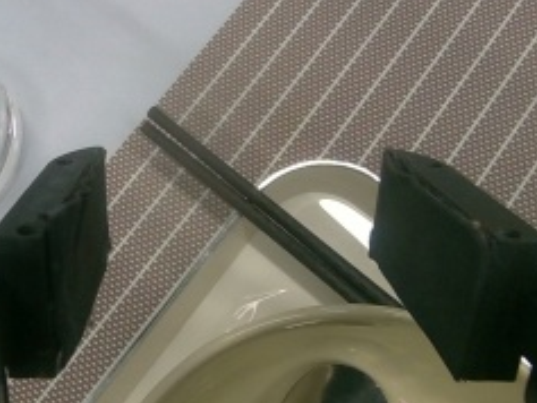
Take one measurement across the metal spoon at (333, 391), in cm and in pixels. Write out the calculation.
True size ≈ 2.8 cm
Opposite edges: (288, 391), (381, 391)
Apparent size = 381 − 288 = 93 px
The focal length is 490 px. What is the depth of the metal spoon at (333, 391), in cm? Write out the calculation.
Depth = focal length × true size ÷ apparent size = 490 × 2.8 ÷ 93 = 14.8 cm
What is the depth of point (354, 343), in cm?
13.9
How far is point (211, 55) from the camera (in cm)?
20.0
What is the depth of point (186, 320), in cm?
17.6
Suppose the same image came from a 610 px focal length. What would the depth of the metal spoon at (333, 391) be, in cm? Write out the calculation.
Depth = focal length × true size ÷ apparent size = 610 × 2.8 ÷ 93 = 18.4 cm
